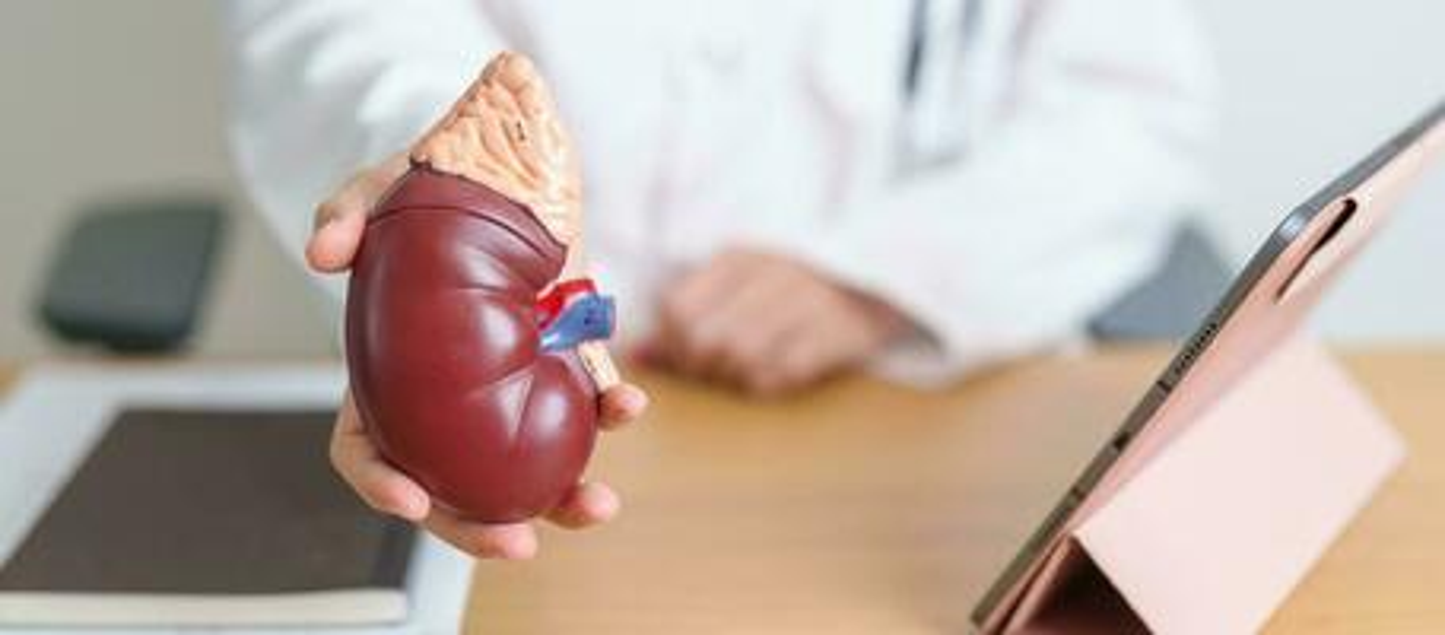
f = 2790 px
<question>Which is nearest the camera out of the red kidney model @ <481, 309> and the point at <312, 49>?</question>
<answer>the red kidney model @ <481, 309></answer>
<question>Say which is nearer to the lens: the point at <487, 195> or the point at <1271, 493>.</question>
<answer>the point at <487, 195></answer>
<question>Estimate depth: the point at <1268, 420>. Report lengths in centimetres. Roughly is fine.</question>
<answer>Around 124 cm.</answer>
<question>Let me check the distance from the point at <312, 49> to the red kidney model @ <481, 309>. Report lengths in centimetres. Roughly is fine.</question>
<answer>That's roughly 39 cm.</answer>
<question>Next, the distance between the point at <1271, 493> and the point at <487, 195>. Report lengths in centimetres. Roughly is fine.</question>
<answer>Roughly 42 cm.</answer>
